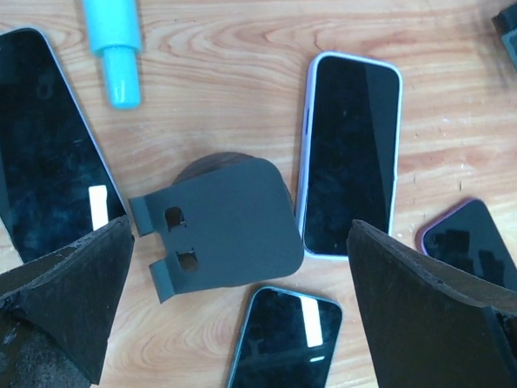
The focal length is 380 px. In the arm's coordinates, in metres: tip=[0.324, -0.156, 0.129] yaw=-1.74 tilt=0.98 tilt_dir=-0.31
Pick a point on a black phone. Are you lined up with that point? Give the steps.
Black phone: at (460, 239)
Spot straight below the gripper: (214, 222)
Error right in the image ≈ 0.204 m
Error up in the image ≈ -0.015 m
Image right, in the arm's axes = (cos(yaw), sin(yaw)) = (cos(-1.74), sin(-1.74)) = (-0.168, -0.986)
Image up, in the arm's axes = (-sin(yaw), cos(yaw)) = (0.986, -0.168)
Move = error right × image right + error up × image up = 0.204 × (-0.168, -0.986) + (-0.015) × (0.986, -0.168) = (-0.049, -0.199) m
New position = tip + move = (0.324, -0.156) + (-0.049, -0.199) = (0.275, -0.355) m
Length of the move = √((-0.049)² + (-0.199)²) = 0.205 m
Lined up (within 0.02 m)? 0.205 ≥ 0.02, so no
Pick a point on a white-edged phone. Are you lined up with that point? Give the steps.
White-edged phone: at (347, 179)
Spot straight below the gripper: (214, 222)
Error right in the image ≈ 0.102 m
Error up in the image ≈ 0.030 m
Image right, in the arm's axes = (cos(yaw), sin(yaw)) = (cos(-1.74), sin(-1.74)) = (-0.168, -0.986)
Image up, in the arm's axes = (-sin(yaw), cos(yaw)) = (0.986, -0.168)
Move = error right × image right + error up × image up = 0.102 × (-0.168, -0.986) + 0.030 × (0.986, -0.168) = (0.012, -0.106) m
New position = tip + move = (0.324, -0.156) + (0.012, -0.106) = (0.336, -0.262) m
Length of the move = √(0.012² + (-0.106)²) = 0.107 m
Lined up (within 0.02 m)? 0.107 ≥ 0.02, so no
